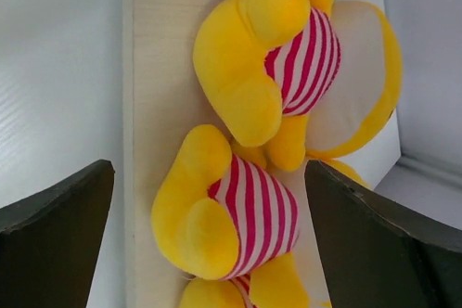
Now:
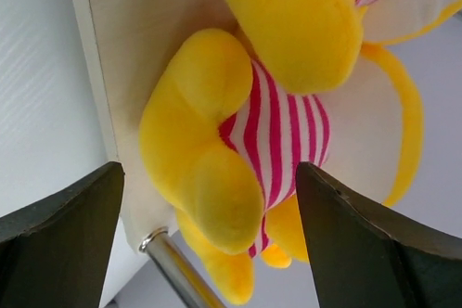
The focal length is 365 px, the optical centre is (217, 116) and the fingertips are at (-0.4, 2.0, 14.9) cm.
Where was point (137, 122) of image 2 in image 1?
[152, 204]
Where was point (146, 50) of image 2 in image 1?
[163, 146]
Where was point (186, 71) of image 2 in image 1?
[187, 151]
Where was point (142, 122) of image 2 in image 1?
[155, 201]
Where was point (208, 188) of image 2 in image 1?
[195, 214]
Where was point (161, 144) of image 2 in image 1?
[167, 207]
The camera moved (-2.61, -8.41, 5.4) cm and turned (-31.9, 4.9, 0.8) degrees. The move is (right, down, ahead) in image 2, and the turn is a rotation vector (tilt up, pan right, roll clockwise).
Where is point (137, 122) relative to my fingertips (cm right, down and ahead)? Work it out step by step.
In image 1: (152, 204)
Lens distortion: small
With the camera's turn undone = (152, 204) rotated by (31.9, -4.9, -0.8) degrees = (116, -4)
Shift in y = -4 - 122 = -126 px
Pixels from centre = -4 - 116 = -120 px
Depth = (focal length * move down - pixels from centre * move ahead) / shift = (365 * (-8.41) - (-120) * 5.4) / (-126) = (-3069.65 - (-648)) / (-126) = -2421.65 / (-126) = 19.2 cm
Right of the camera = (x - centre x) * depth / focal length = (137 - 217) * 19.2 / 365 = -4.2 cm
Down from the camera = (y - centre y) * depth / focal length = (122 - 116) * 19.2 / 365 = 0.3 cm
Offset = (right, down, depth) - fingertips = (-4.2, 0.3, 19.2) - (-0.4, 2.0, 14.9) = (-3.8, -1.7, 4.3) cm
If I closed now, would that point be between the fingertips? no
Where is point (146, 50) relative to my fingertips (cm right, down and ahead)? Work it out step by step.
In image 1: (163, 146)
Lens distortion: small
With the camera's turn undone = (163, 146) rotated by (31.9, -4.9, -0.8) degrees = (120, -72)
Shift in y = -72 - 50 = -122 px
Pixels from centre = -72 - 116 = -188 px
Depth = (focal length * move down - pixels from centre * move ahead) / shift = (365 * (-8.41) - (-188) * 5.4) / (-122) = (-3069.65 - (-1015.2)) / (-122) = -2054.45 / (-122) = 16.8 cm
Right of the camera = (x - centre x) * depth / focal length = (146 - 217) * 16.8 / 365 = -3.3 cm
Down from the camera = (y - centre y) * depth / focal length = (50 - 116) * 16.8 / 365 = -3.0 cm
Offset = (right, down, depth) - fingertips = (-3.3, -3.0, 16.8) - (-0.4, 2.0, 14.9) = (-2.9, -5.0, 1.9) cm
If I closed now, would that point be between the fingertips? no
